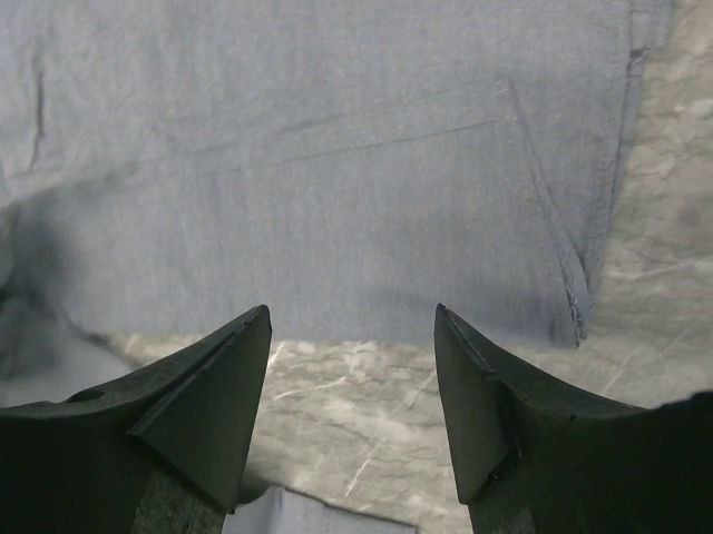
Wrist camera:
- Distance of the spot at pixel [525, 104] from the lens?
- The camera is 18.7 cm from the spot at pixel [525, 104].
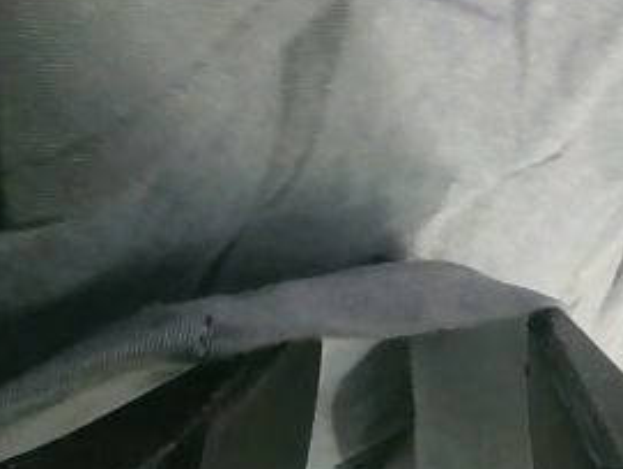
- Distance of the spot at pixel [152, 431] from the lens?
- The camera is 9.3 cm from the spot at pixel [152, 431].
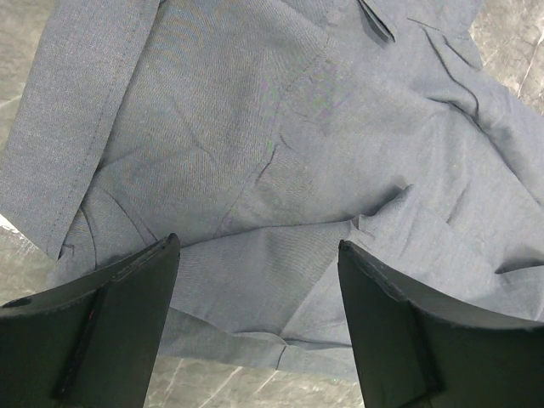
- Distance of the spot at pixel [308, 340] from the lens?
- The camera is 27.6 cm from the spot at pixel [308, 340].
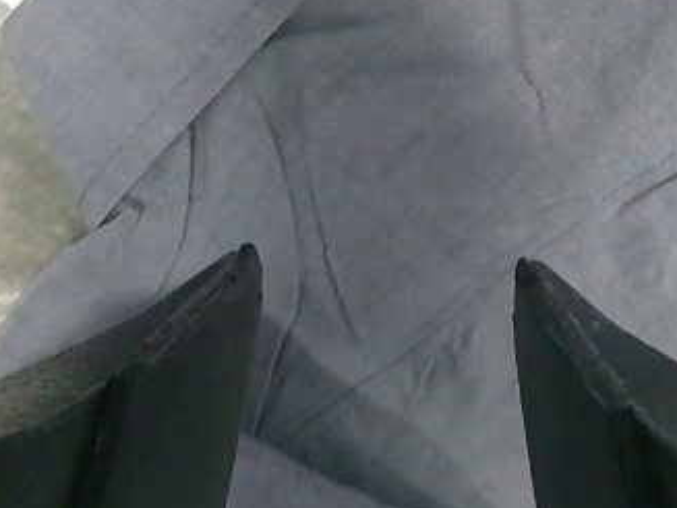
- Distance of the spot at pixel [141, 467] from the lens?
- The camera is 9.4 cm from the spot at pixel [141, 467].
